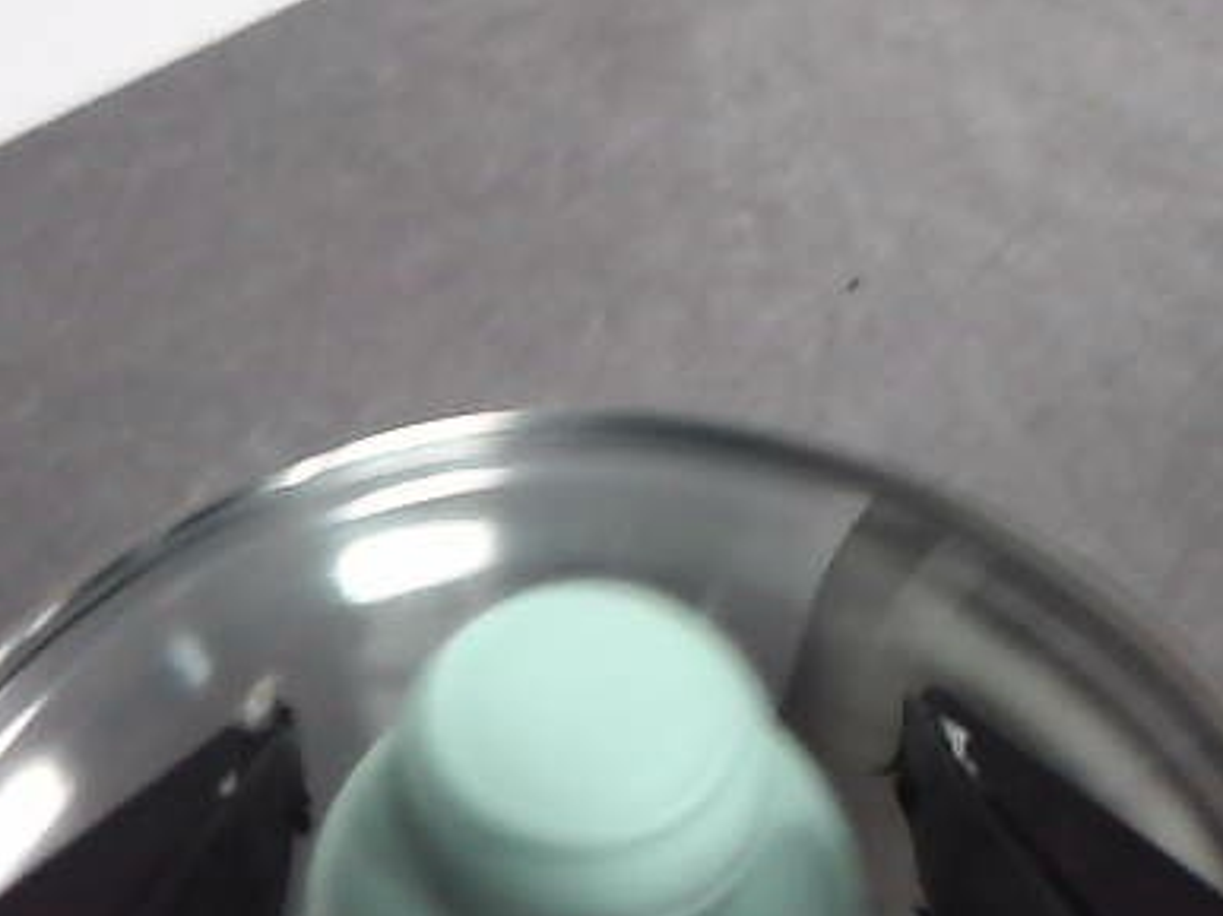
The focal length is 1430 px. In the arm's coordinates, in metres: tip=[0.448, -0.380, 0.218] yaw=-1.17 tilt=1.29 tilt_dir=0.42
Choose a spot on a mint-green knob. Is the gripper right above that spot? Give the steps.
Mint-green knob: at (587, 854)
Spot straight below the gripper: (615, 743)
Offset right in the image ~ -0.002 m
Offset up in the image ~ -0.014 m
Image right, in the arm's axes = (cos(yaw), sin(yaw)) = (cos(-1.17), sin(-1.17)) = (0.390, -0.921)
Image up, in the arm's axes = (-sin(yaw), cos(yaw)) = (0.921, 0.390)
Move = offset right * image right + offset up * image up = -0.002 * (0.390, -0.921) + (-0.014) * (0.921, 0.390) = (-0.014, -0.004) m
Goal = tip + move = (0.448, -0.380) + (-0.014, -0.004) = (0.434, -0.384) m
Distance to move = sqrt((-0.014)**2 + (-0.004)**2) = 0.015 m
Lined up (within 0.02 m)? 0.015 < 0.02, so yes
